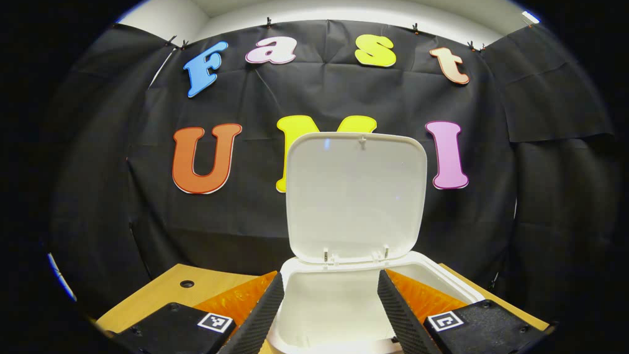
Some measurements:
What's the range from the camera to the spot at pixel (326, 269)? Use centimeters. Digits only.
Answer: 22.6
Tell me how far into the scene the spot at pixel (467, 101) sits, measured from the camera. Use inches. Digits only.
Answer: 23.4
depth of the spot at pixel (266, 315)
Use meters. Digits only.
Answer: 0.088
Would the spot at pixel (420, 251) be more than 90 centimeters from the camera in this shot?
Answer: No
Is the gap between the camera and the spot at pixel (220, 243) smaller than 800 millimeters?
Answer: Yes
